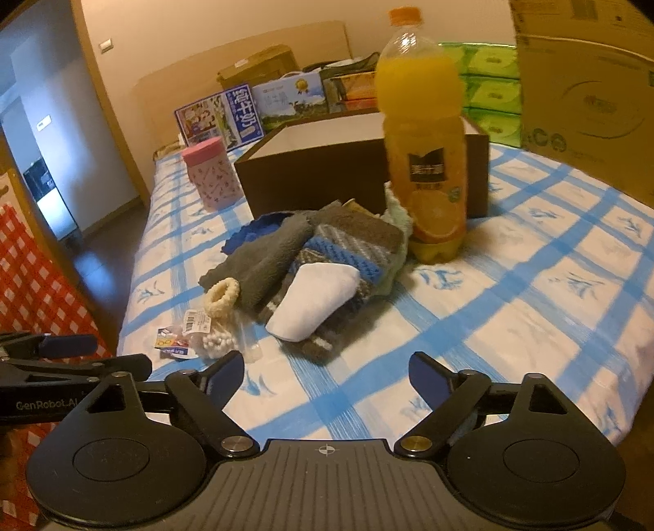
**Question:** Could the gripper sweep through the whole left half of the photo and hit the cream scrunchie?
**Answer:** yes

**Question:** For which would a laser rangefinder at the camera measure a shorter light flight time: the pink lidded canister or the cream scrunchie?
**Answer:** the cream scrunchie

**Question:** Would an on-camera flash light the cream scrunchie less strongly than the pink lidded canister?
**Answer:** no

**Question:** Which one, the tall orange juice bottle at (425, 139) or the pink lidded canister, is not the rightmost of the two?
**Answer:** the pink lidded canister

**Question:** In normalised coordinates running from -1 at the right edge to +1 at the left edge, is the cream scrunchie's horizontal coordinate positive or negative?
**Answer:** positive

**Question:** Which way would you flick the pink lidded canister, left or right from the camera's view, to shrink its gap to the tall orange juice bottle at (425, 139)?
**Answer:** right

